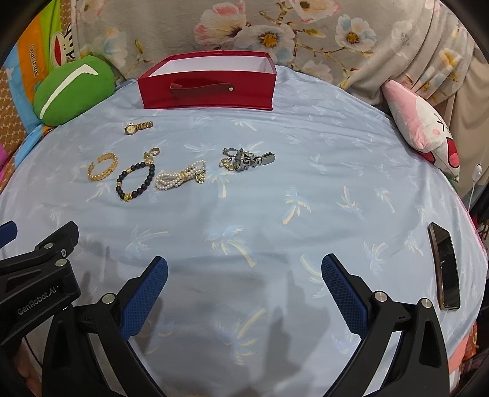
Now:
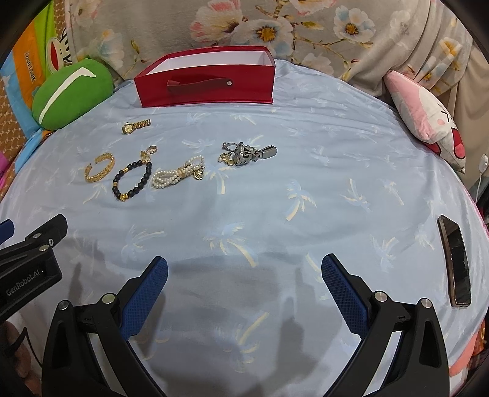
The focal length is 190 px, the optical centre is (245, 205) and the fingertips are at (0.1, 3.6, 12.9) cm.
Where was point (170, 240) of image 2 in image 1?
[173, 240]
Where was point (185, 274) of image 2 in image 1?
[187, 272]
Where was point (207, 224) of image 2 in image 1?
[209, 225]
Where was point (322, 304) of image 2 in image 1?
[312, 305]
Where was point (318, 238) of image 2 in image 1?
[313, 241]
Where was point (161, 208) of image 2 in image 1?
[164, 209]
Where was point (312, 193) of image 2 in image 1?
[308, 199]
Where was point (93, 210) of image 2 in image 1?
[96, 209]
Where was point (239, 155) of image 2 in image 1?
[239, 161]
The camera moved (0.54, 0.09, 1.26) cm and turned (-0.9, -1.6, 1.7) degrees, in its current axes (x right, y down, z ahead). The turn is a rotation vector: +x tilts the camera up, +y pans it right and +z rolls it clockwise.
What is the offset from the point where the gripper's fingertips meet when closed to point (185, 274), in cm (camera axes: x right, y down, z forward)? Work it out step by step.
Match in image 1: (187, 272)
Lens distortion: too large to triangulate
Depth ≈ 14.8 cm
Right of the camera ≈ -5.2 cm
Down from the camera ≈ 5.9 cm
Offset = (right, down, depth) − fingertips = (-5.2, 5.9, 14.8) − (0.1, 3.6, 12.9) = (-5.3, 2.3, 1.9) cm
If I closed now, would that point be between the fingertips? no
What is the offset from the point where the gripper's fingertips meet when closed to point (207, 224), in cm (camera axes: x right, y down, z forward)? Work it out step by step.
Match in image 1: (209, 225)
Lens distortion: small
Without the rotation = (209, 225) rotated by (0.9, 1.6, -1.7) degrees = (215, 223)
Shift in x = 215 − 207 = 8 px, too small to triangulate
Depth ≈ 18.3 cm
Right of the camera = (x − centre x) × depth ÷ focal length = (207 − 245) × 18.3 ÷ 190 = -3.7 cm
Down from the camera = (y − centre y) × depth ÷ focal length = (224 − 205) × 18.3 ÷ 190 = 1.8 cm
Offset = (right, down, depth) − fingertips = (-3.7, 1.8, 18.3) − (0.1, 3.6, 12.9) = (-3.8, -1.8, 5.4) cm
If I closed now, would that point be between the fingertips? no
